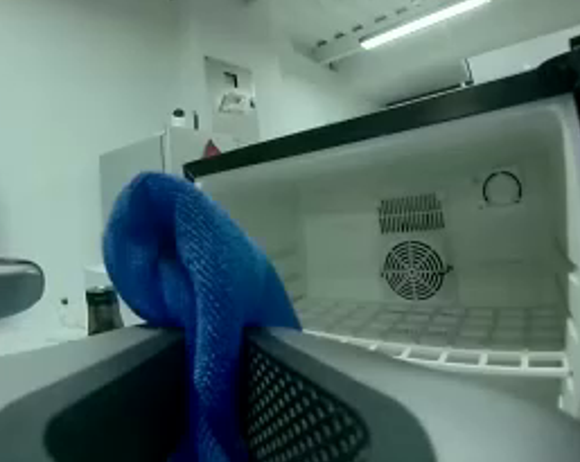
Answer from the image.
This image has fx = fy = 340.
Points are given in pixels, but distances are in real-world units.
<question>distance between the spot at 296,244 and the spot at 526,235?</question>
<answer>32.2 centimetres</answer>
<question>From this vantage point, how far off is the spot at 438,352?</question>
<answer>32.1 centimetres</answer>
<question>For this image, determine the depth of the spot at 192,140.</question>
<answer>139.7 centimetres</answer>
